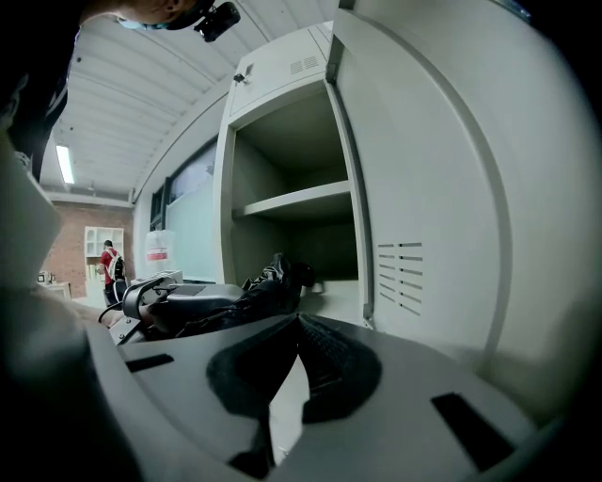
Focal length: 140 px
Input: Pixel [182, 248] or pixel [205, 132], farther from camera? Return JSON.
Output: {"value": "pixel [182, 248]"}
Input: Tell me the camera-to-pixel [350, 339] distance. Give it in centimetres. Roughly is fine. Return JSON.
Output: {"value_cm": 6}
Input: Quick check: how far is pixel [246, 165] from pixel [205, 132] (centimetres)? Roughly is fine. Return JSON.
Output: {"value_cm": 193}
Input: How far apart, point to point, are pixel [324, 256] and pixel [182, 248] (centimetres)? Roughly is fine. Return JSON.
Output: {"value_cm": 205}
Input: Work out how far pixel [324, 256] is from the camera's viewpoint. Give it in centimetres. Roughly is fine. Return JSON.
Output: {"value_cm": 57}
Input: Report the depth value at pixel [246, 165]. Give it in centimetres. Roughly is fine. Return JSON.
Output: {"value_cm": 32}
